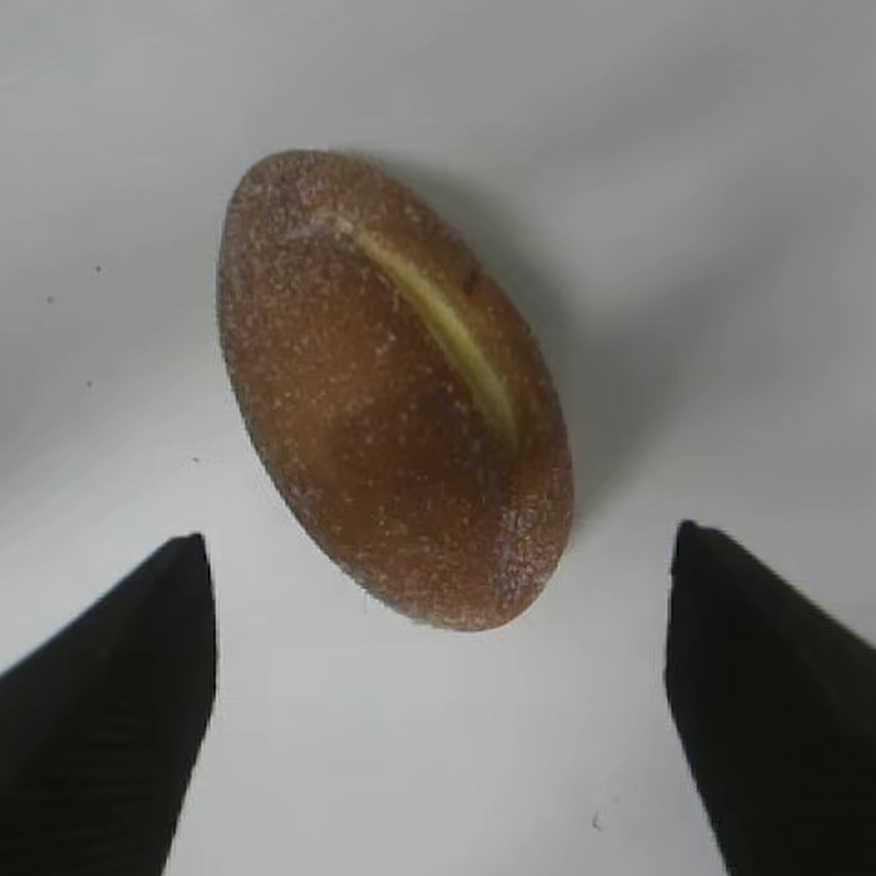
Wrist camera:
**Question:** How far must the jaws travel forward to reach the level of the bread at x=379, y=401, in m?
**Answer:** about 0.056 m

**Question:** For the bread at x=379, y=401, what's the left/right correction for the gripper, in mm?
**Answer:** left 11 mm

